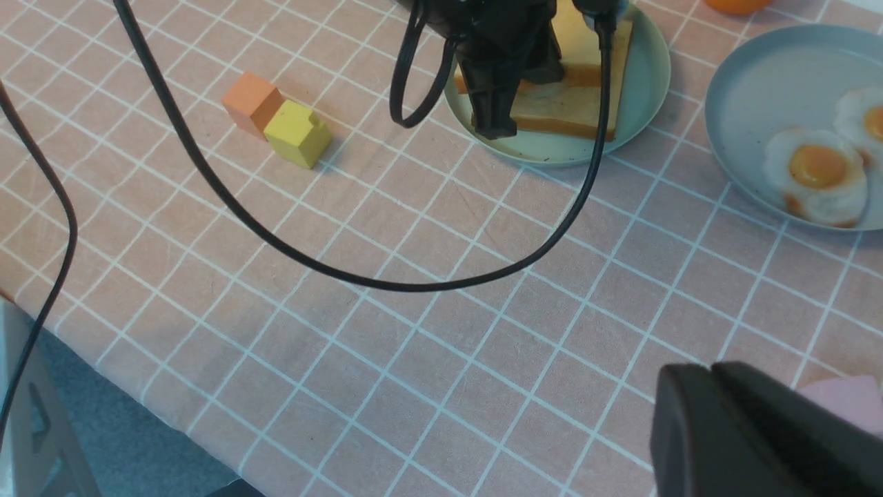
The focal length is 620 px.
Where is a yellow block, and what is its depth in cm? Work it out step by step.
Pixel: (295, 132)
Edge pixels: (273, 117), (323, 151)
Apparent span = sqrt((323 - 273)^2 + (151 - 117)^2) = 60 px
True span: about 4.8 cm
Distance from the camera = focal length * true span / apparent span = 620 * 4.8 / 60 = 49.6 cm
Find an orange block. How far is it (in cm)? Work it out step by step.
Pixel: (252, 101)
Edge pixels: (240, 128), (264, 80)
Apparent span = sqrt((264 - 240)^2 + (128 - 80)^2) = 54 px
True span: about 4.8 cm
Distance from the camera = focal length * true span / apparent span = 620 * 4.8 / 54 = 55.1 cm
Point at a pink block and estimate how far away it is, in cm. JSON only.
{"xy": [847, 395], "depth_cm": 37.8}
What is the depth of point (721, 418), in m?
0.093
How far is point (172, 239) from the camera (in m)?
0.515
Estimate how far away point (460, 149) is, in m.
0.523
